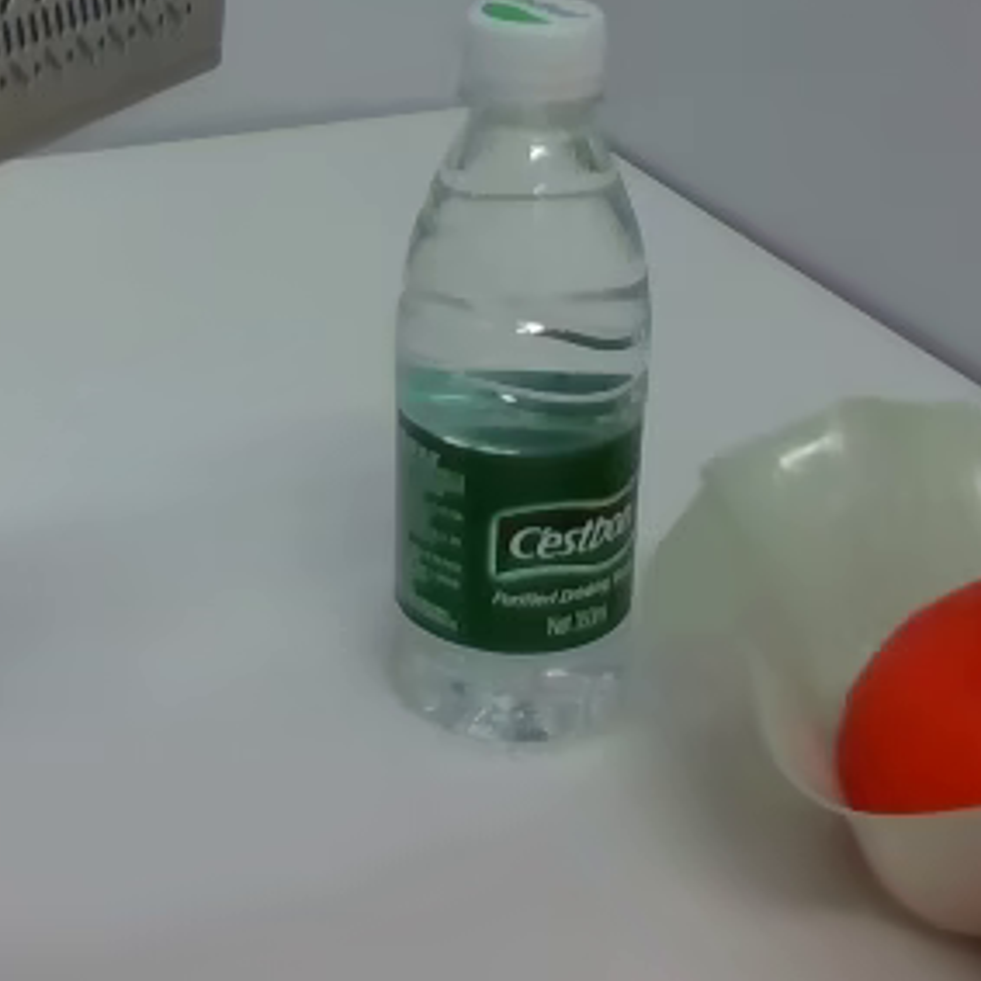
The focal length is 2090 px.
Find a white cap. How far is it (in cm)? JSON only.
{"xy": [528, 46], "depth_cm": 45.1}
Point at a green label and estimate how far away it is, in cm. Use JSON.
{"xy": [514, 542], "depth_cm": 48.3}
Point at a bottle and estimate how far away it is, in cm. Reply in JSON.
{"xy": [521, 331], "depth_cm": 47.0}
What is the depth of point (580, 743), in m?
0.510
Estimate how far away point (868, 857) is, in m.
0.430
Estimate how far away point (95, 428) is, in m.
0.665
